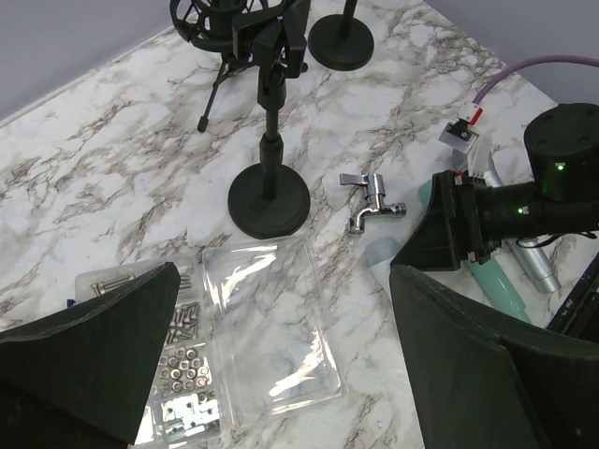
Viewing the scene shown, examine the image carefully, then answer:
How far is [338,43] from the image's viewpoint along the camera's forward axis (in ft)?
1.928

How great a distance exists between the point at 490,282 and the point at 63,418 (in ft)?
1.599

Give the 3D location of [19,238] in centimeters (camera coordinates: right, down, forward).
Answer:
(-34.9, 1.1, 44.7)

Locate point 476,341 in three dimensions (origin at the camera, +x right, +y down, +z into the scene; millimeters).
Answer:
(37, 24, 77)

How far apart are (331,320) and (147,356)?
0.351 meters

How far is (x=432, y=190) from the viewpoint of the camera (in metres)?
0.374

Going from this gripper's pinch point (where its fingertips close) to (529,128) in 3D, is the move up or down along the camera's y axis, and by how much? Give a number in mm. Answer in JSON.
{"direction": "up", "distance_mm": 103}

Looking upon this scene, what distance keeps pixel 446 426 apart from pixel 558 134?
28.4 centimetres

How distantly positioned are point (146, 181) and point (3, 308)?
8.63 inches

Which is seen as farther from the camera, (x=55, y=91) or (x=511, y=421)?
(x=55, y=91)

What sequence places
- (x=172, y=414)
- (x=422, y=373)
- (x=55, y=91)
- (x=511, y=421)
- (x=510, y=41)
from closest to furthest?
(x=511, y=421), (x=422, y=373), (x=172, y=414), (x=55, y=91), (x=510, y=41)

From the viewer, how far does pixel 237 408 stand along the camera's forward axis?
0.408 metres

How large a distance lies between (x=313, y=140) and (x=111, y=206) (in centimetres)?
28.9

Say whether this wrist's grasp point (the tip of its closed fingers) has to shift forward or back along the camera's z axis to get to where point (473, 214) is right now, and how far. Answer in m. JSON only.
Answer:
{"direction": "forward", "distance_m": 0.211}

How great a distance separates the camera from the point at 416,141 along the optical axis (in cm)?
55.7

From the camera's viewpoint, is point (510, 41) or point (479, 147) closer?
point (479, 147)

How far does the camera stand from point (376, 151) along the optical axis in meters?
0.543

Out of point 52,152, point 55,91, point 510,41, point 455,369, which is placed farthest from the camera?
point 510,41

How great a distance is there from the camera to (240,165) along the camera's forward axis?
1.681 ft

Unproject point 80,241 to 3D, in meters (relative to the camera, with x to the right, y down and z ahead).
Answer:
(-0.277, 0.016, 0.454)

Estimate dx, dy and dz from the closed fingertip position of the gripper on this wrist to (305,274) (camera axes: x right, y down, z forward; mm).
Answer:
(11, 39, 320)

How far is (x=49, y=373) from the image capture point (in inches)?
2.89

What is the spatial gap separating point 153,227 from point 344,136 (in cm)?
29.9

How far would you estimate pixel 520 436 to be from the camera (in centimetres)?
6.6

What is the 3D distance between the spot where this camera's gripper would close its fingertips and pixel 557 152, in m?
0.255

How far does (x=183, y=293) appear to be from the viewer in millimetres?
439
